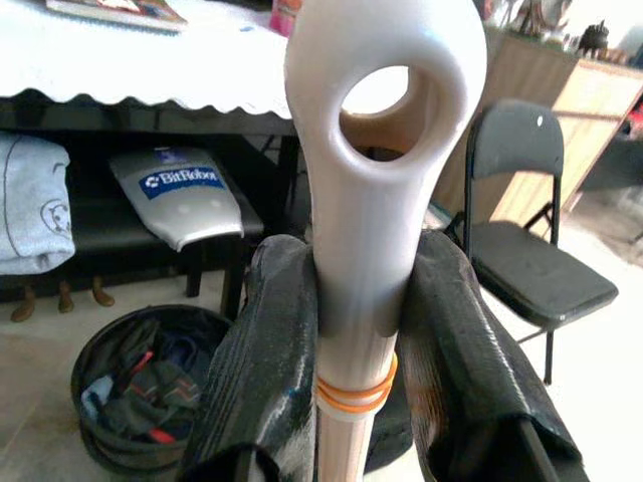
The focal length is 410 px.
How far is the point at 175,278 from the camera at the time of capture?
1147 millimetres

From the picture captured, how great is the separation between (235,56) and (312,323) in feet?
2.050

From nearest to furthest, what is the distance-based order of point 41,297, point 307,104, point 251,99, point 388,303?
point 307,104 < point 388,303 < point 251,99 < point 41,297

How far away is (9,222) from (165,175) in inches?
9.29

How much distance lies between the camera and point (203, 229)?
0.660 m

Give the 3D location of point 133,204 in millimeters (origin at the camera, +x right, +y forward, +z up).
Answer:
(-318, 671, 54)

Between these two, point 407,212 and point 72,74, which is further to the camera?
point 72,74

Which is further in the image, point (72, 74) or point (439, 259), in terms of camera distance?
point (72, 74)

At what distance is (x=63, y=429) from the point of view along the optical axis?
0.809 m

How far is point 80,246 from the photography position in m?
0.589

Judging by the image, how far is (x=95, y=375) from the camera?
630 mm

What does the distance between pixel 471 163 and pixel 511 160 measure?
5.98 inches

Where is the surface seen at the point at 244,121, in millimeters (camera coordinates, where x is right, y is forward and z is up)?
(-135, 681, 194)

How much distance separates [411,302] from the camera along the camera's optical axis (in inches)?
3.23

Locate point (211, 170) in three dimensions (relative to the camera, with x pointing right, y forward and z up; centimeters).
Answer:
(-21.3, 76.2, 12.5)

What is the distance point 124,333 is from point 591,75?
1.528 m

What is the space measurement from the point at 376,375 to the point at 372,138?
2.43 inches

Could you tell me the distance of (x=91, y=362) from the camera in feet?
2.101

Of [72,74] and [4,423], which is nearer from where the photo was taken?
[72,74]

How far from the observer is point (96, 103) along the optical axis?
54.9cm

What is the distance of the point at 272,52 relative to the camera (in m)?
0.639

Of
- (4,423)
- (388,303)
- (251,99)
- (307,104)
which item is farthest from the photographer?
(4,423)

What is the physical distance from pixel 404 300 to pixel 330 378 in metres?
0.034
